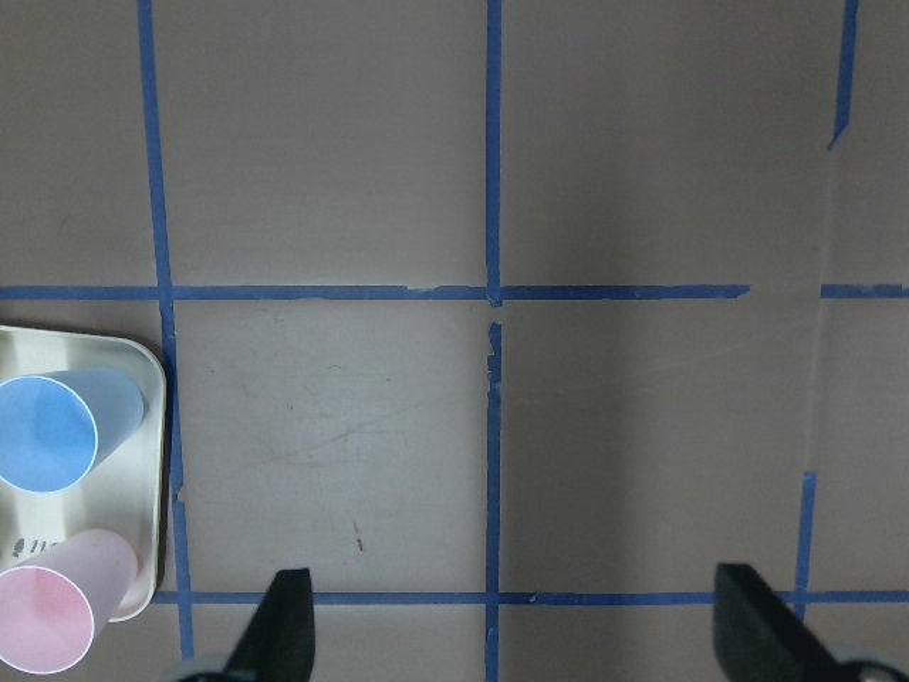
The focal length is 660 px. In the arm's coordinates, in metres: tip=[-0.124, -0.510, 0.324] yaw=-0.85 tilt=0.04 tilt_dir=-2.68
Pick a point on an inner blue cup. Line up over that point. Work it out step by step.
Inner blue cup: pixel (56, 428)
Where the gripper would land: (480, 355)
Offset right in the image ≈ -0.300 m
Offset up in the image ≈ -0.044 m
Image right, in the arm's axes = (cos(yaw), sin(yaw)) = (cos(-0.85), sin(-0.85)) = (0.660, -0.751)
Image up, in the arm's axes = (-sin(yaw), cos(yaw)) = (0.751, 0.660)
Move = offset right · image right + offset up · image up = -0.300 · (0.660, -0.751) + (-0.044) · (0.751, 0.660) = (-0.231, 0.196) m
New position = tip + move = (-0.124, -0.510) + (-0.231, 0.196) = (-0.355, -0.314) m
Length of the move = √((-0.231)² + 0.196²) = 0.303 m
Lined up to begin with (within 0.02 m)? 0.303 ≥ 0.02, so no
